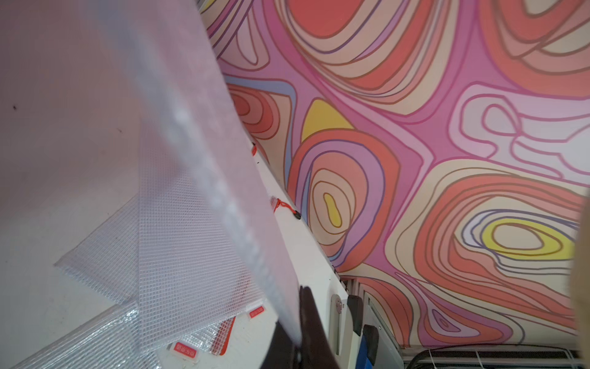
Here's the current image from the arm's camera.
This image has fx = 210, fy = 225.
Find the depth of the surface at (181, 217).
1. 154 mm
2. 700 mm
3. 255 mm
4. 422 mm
3. 255 mm
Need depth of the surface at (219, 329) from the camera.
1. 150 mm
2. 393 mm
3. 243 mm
3. 243 mm
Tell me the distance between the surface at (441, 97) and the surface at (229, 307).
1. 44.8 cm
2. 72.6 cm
1. 44.8 cm
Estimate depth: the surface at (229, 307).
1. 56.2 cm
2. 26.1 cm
2. 26.1 cm
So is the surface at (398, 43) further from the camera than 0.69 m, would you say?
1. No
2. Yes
1. No
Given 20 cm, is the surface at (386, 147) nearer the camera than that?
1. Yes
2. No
2. No
